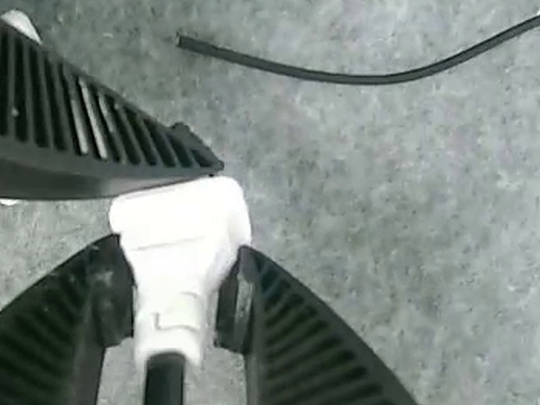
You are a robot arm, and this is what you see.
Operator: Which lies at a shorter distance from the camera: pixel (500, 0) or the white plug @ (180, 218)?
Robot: the white plug @ (180, 218)
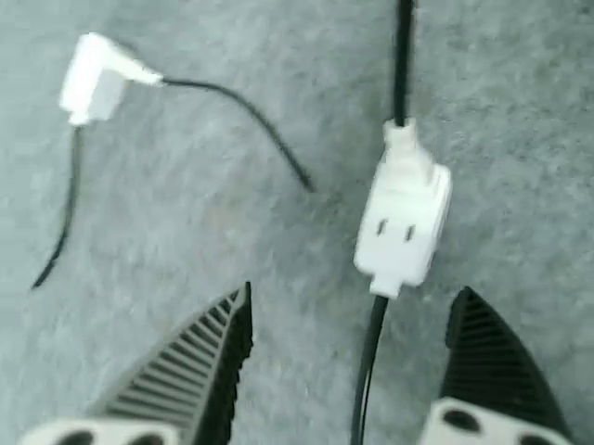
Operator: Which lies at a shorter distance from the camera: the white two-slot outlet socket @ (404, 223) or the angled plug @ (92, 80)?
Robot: the white two-slot outlet socket
